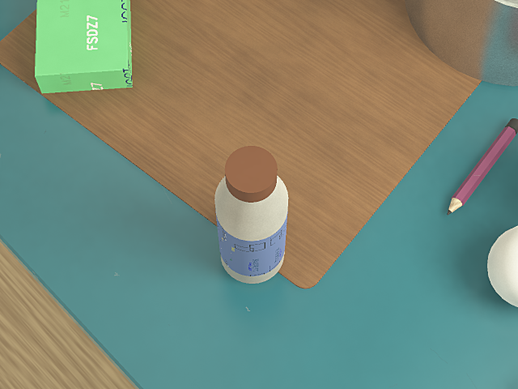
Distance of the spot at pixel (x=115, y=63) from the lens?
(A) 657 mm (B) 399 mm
(A)
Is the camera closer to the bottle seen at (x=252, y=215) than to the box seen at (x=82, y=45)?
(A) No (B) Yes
(B)
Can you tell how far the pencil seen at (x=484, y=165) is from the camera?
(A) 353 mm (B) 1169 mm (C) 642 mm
(C)
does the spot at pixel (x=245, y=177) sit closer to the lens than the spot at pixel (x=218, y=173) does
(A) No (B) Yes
(B)
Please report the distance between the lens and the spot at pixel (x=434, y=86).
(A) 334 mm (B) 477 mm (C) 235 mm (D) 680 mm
(D)
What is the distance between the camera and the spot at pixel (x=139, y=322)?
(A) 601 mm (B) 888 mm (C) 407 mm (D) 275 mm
(A)
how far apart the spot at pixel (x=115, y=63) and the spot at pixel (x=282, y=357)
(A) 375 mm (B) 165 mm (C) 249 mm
(C)
